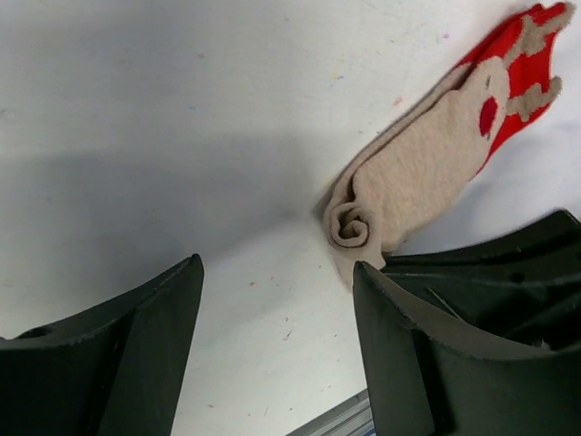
which farther the surface at (19, 22) or the surface at (155, 134):
the surface at (155, 134)
the surface at (41, 220) depth from viewpoint:
11.7 cm
viewer distance to the surface at (137, 52):
11.2 cm
estimated depth of the surface at (369, 226):
18.7 cm
the surface at (435, 182) depth value:
21.5 cm
camera-to-surface at (350, 202) distance:
19.0 cm
distance the surface at (137, 52) to the surface at (369, 226):
12.6 cm
